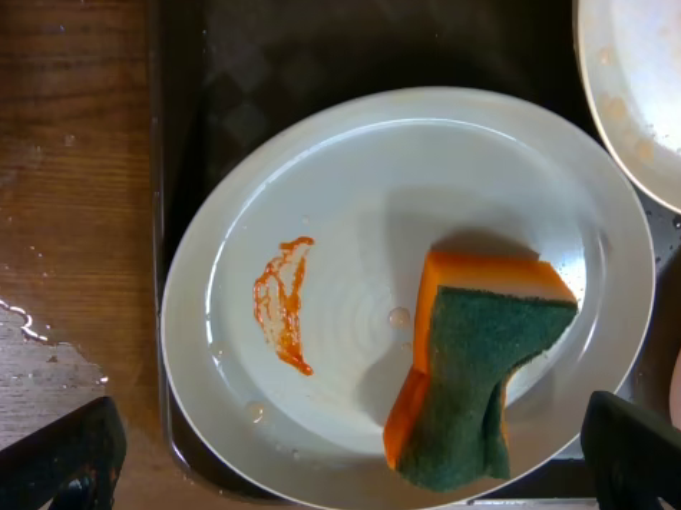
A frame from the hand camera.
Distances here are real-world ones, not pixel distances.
Operator: What is the distance between the spot at (314, 88) and the spot at (579, 143), measured point to point? Answer in a sentence.
Robot: I get 9.4cm.
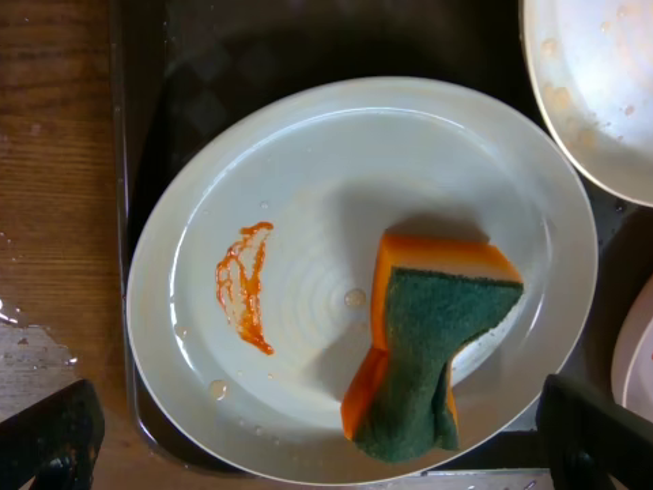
Operator: What is the distance between the spot at (482, 369) and the spot at (440, 184), measured point to point? Answer in a sentence.
Robot: I get 9.9cm.
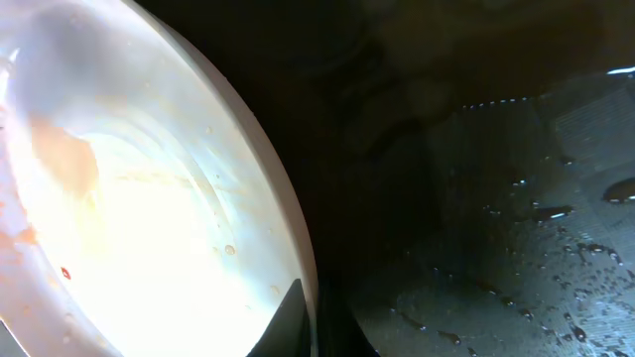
Operator: What is the distance between the spot at (88, 59) and the spot at (608, 213), measured point to point? Answer in a sentence.
Robot: I get 15.2cm.
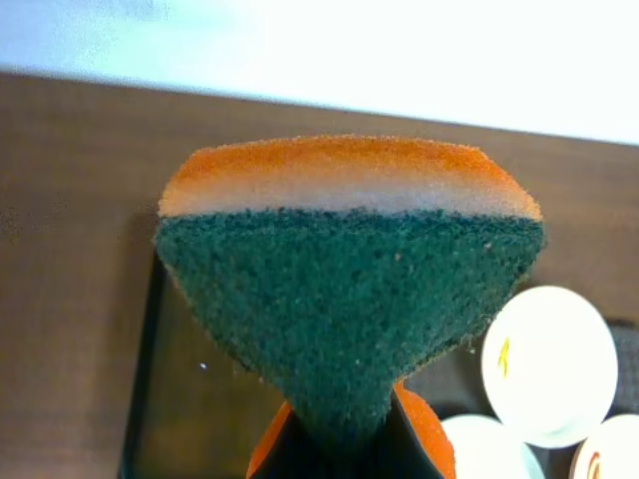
Operator: What is the distance between the spot at (598, 49) and the spot at (453, 101), measured point to point? Answer in a sentence.
Robot: I get 17.7cm.
